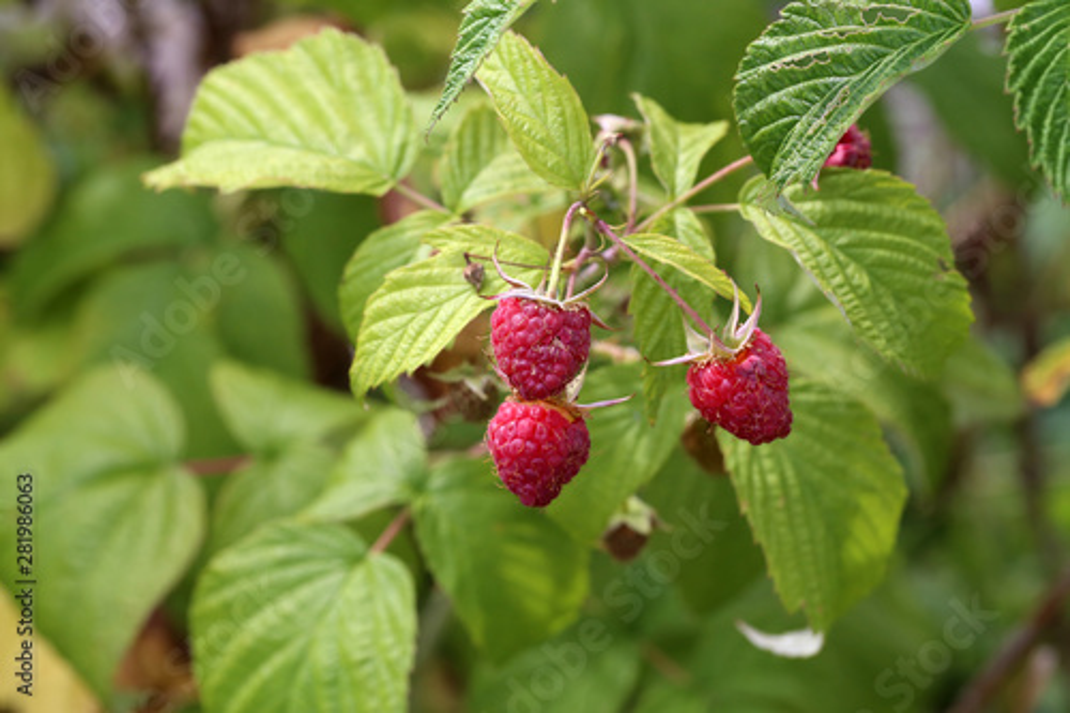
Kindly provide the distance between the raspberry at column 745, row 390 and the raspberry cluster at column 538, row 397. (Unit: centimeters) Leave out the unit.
3.6
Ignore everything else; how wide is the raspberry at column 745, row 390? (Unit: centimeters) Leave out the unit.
1.7
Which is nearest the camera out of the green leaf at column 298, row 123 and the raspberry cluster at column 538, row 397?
raspberry cluster
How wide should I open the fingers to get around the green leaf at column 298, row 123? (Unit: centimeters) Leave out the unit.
3.1
